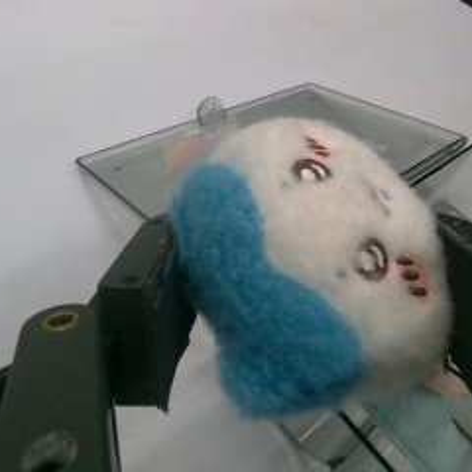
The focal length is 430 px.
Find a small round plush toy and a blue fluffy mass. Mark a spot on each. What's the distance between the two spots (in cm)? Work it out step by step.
Small round plush toy: at (309, 250), depth ≈ 6.9 cm
Blue fluffy mass: at (292, 360), depth ≈ 7.1 cm
Offset across the image ≈ 1.9 cm
Depth offset = 7.1 - 6.9 = 0.2 cm
Straight-line distance = √(offset across the image² + depth offset²) = √(1.9² + 0.2²) = 1.9 cm
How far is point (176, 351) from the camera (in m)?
0.085
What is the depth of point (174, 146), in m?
0.251
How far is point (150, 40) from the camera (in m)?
0.317
